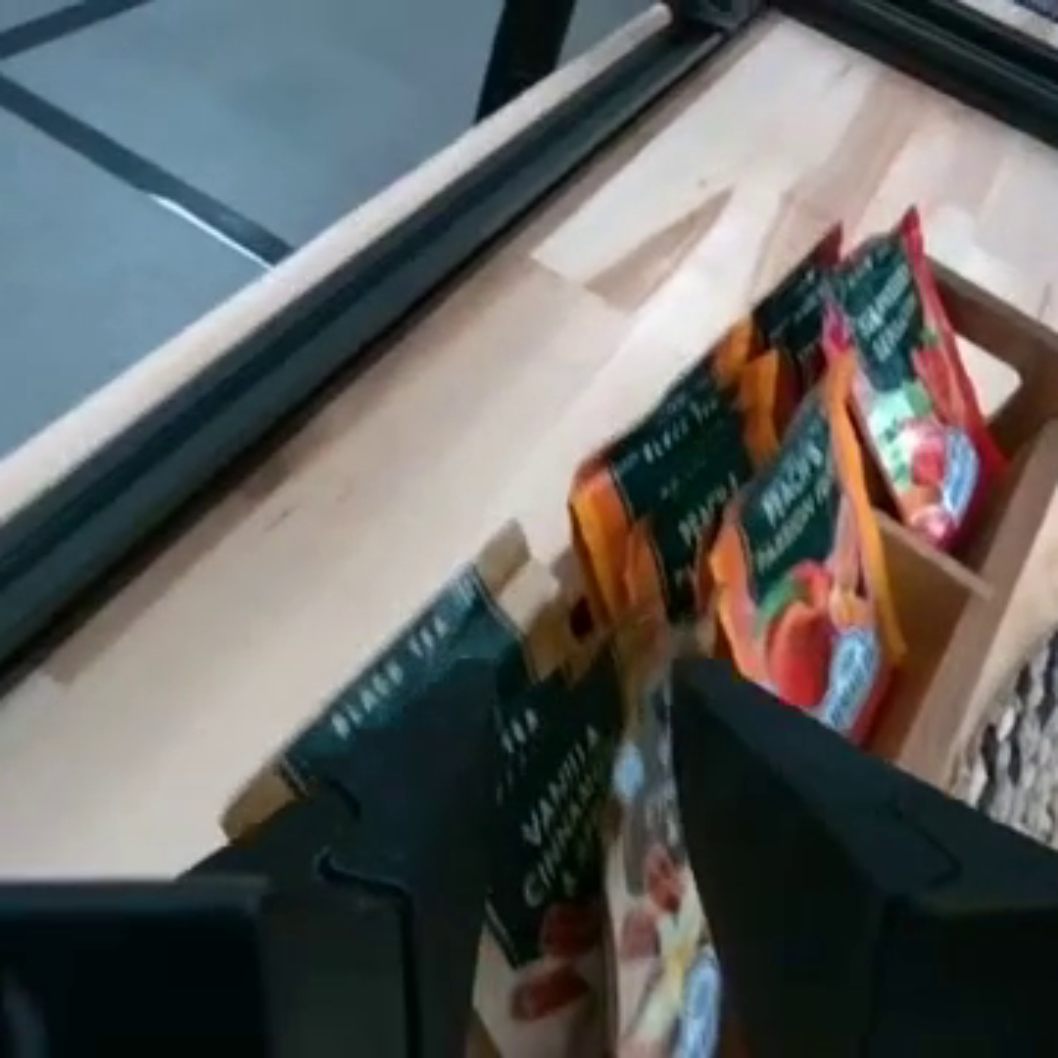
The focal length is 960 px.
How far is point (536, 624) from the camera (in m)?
0.149
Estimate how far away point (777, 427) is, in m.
0.200
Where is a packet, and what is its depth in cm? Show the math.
Position in the image: (912, 398)
Endpoints: (860, 249), (960, 531)
Span in pixels = √((960 - 860)² + (531 - 249)²) = 299 px
True span ≈ 7.0 cm
Depth = focal length × true span / span in pixels = 960 × 7.0 / 299 = 22.5 cm
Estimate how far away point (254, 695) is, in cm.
20.3
